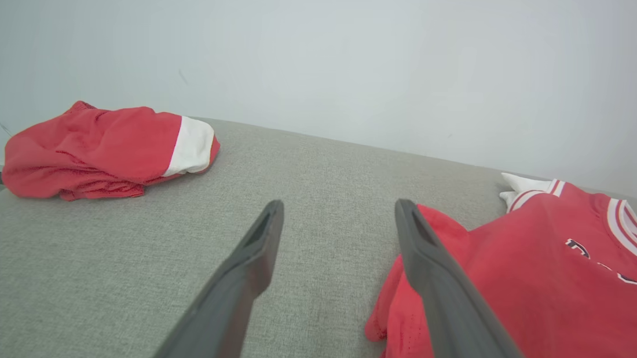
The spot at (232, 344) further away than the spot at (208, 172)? No
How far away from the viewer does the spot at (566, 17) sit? Close to 19.6 inches.
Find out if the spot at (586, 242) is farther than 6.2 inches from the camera Yes
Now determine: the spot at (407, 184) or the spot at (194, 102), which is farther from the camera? The spot at (194, 102) is the more distant one.
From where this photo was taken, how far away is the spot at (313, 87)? Roughly 23.7 inches.
